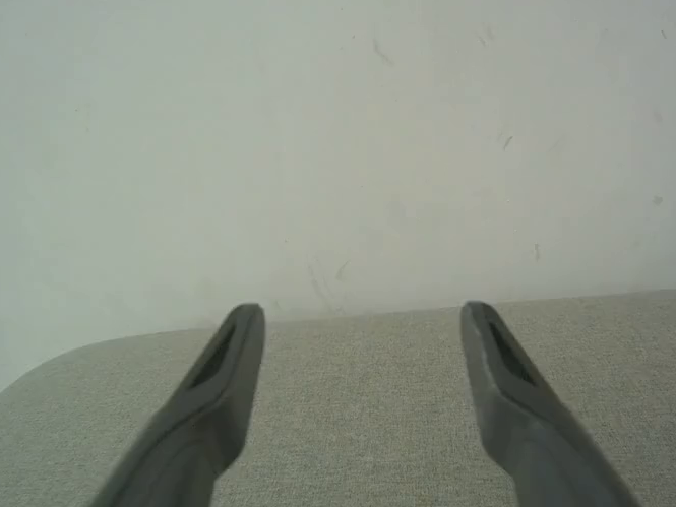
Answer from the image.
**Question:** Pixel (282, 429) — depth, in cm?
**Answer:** Roughly 33 cm.

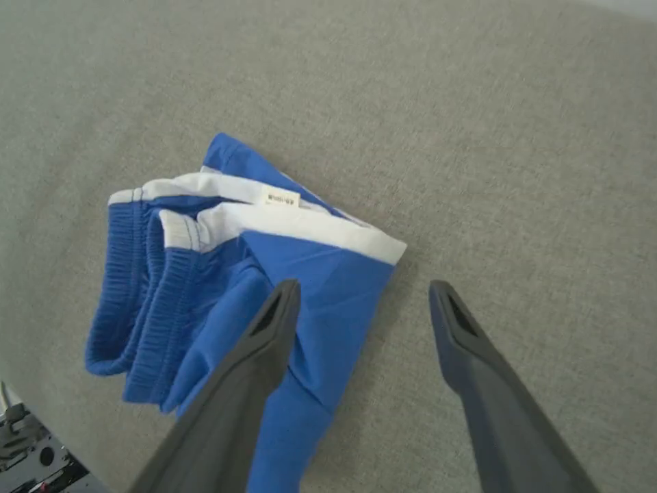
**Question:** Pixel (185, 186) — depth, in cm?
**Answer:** Roughly 21 cm.

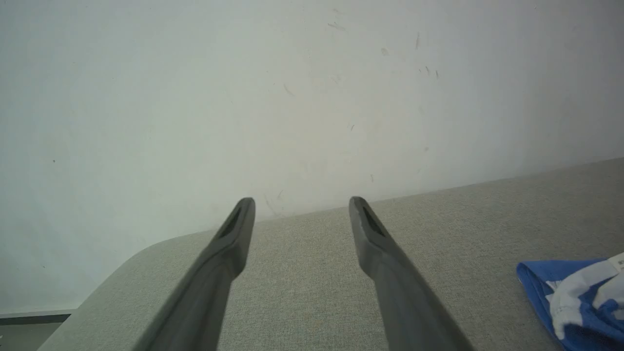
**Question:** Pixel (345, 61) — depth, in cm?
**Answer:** Roughly 46 cm.

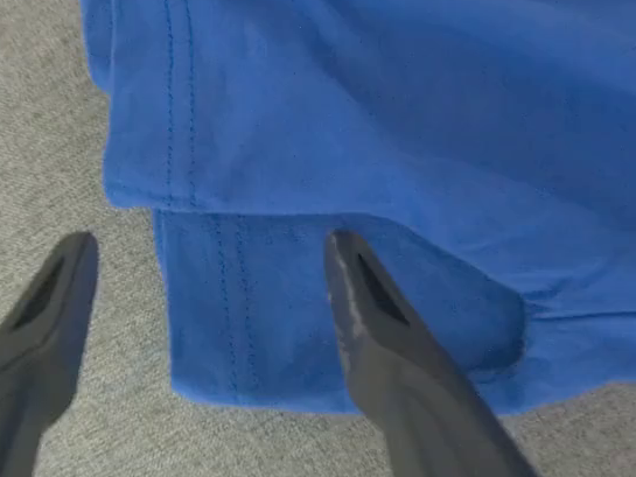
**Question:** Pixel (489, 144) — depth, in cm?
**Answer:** Roughly 14 cm.

